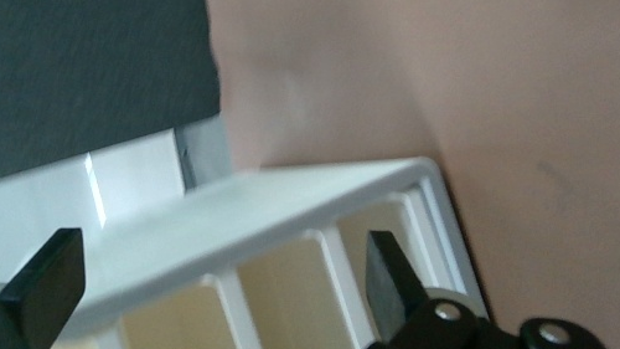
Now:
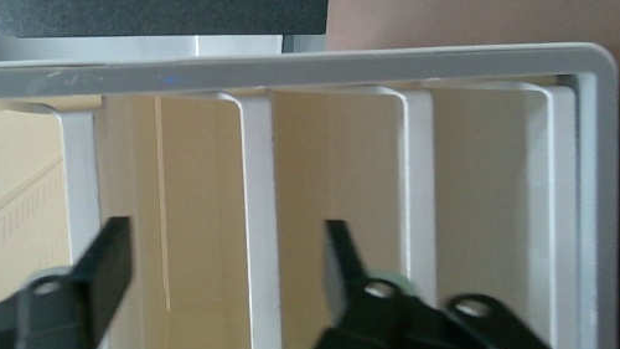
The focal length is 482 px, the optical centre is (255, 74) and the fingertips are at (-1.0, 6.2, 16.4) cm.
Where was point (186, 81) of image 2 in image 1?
[178, 279]
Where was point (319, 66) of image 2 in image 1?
[264, 235]
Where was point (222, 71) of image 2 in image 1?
[203, 263]
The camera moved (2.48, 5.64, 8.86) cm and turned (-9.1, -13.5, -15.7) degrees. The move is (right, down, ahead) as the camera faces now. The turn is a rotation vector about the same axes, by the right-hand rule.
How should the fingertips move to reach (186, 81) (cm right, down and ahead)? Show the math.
In image 1: (178, 279)
Lens distortion: small
Without the rotation = (178, 279) rotated by (9.1, 13.5, 15.7) degrees = (253, 180)
Parallax in y = 180 - 81 = 99 px
Pixels from centre = 180 - 74 = 106 px
Depth = (focal length × move down - pixels from centre × move ahead) / parallax = (482 × 5.64 - 106 × 8.86) / 99 = (2718.48 - 939.16) / 99 = 1779.32 / 99 = 18.0 cm
Right of the camera = (x - centre x) × depth / focal length = (186 - 255) × 18.0 / 482 = -2.6 cm
Down from the camera = (y - centre y) × depth / focal length = (81 - 74) × 18.0 / 482 = 0.3 cm
From the fingertips = (right, down, depth) - fingertips = (-2.6, 0.3, 18.0) - (-1.0, 6.2, 16.4) = (-1.6, -5.9, 1.6) cm
Between the fingers? no
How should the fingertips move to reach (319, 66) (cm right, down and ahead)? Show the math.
In image 1: (264, 235)
Lens distortion: small
Without the rotation = (264, 235) rotated by (9.1, 13.5, 15.7) degrees = (343, 169)
Parallax in y = 169 - 66 = 103 px
Pixels from centre = 169 - 74 = 95 px
Depth = (focal length × move down - pixels from centre × move ahead) / parallax = (482 × 5.64 - 95 × 8.86) / 103 = (2718.48 - 841.7) / 103 = 1876.78 / 103 = 18.2 cm
Right of the camera = (x - centre x) × depth / focal length = (319 - 255) × 18.2 / 482 = 2.4 cm
Down from the camera = (y - centre y) × depth / focal length = (66 - 74) × 18.2 / 482 = -0.3 cm
From the fingertips = (right, down, depth) - fingertips = (2.4, -0.3, 18.2) - (-1.0, 6.2, 16.4) = (3.4, -6.5, 1.8) cm
Between the fingers? no
